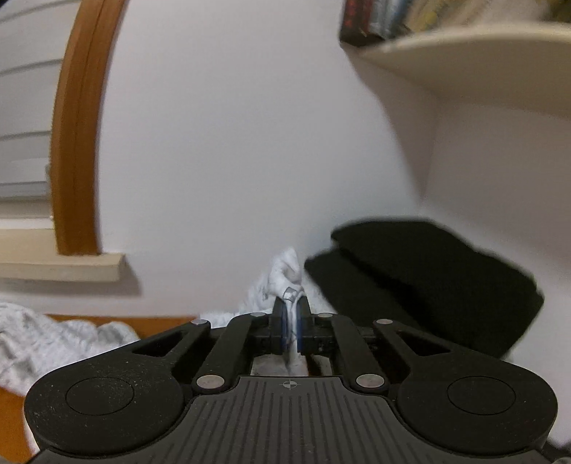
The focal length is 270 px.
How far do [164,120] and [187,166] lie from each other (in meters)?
0.07

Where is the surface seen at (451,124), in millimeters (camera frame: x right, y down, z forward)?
(320, -212, 433)

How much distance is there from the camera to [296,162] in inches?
16.48

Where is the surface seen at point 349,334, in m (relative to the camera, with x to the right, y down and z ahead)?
(0.020, 0.032, 0.080)

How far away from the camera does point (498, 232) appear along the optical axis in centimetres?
36.5

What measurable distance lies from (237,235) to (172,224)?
102 millimetres

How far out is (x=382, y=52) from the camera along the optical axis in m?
0.31

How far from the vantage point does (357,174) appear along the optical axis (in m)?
0.47

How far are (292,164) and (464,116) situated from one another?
0.34 meters

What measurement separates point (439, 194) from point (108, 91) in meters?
0.60

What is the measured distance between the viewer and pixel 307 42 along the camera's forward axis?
355mm

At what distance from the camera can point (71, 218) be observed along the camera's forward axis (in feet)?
0.96

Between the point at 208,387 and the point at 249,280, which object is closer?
the point at 208,387

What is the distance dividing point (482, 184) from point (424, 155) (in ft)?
0.50

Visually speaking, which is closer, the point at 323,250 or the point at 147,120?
the point at 147,120

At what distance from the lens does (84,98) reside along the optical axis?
0.25 meters

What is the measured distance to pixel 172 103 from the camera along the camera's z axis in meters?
0.33

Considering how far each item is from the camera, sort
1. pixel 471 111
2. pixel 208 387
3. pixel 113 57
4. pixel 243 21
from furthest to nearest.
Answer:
pixel 471 111
pixel 243 21
pixel 113 57
pixel 208 387

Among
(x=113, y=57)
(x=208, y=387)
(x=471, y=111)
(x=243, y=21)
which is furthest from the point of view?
(x=471, y=111)

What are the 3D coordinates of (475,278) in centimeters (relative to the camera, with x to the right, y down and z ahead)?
(24.4, 5.7, 28.6)

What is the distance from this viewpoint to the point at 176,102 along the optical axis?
326 millimetres

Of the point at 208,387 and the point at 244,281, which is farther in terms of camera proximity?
the point at 244,281

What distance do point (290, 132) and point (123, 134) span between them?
246mm
